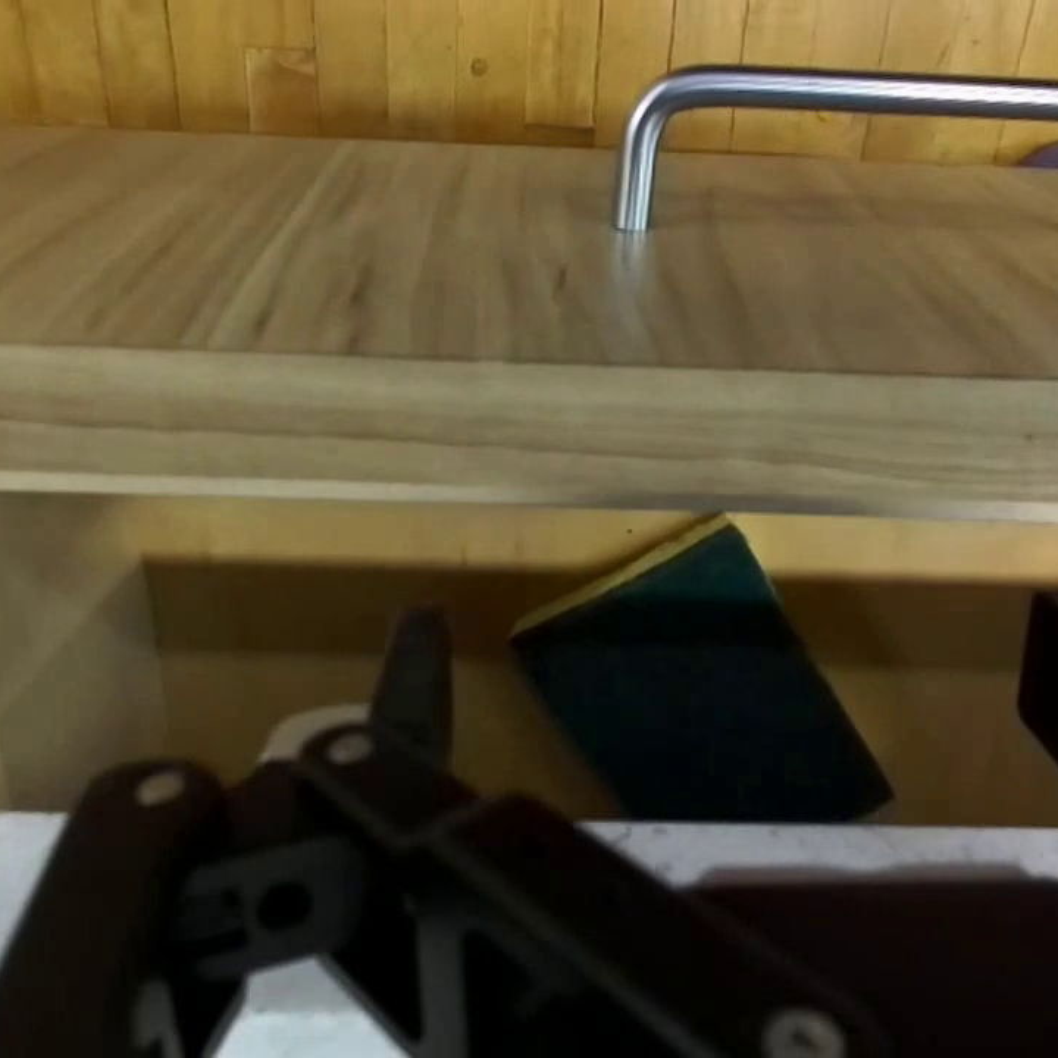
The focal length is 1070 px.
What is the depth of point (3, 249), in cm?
18.5
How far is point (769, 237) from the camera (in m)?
0.212
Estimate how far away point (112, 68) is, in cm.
86.8
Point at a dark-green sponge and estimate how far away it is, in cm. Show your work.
Pixel: (666, 663)
Opposite edges: (599, 772), (805, 651)
Size in pixels = sqrt((805 - 599)**2 + (772 - 651)**2) = 239 px
Physical size ~ 6.7 cm
Depth = focal length * physical size / size in pixels = 1070 * 6.7 / 239 = 30.0 cm
